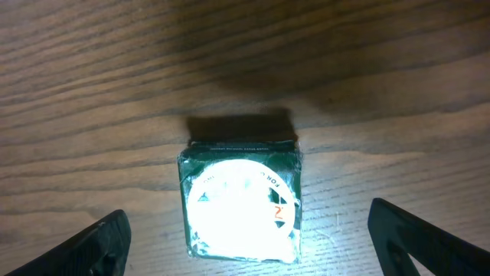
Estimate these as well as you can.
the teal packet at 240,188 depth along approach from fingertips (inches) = 1.2
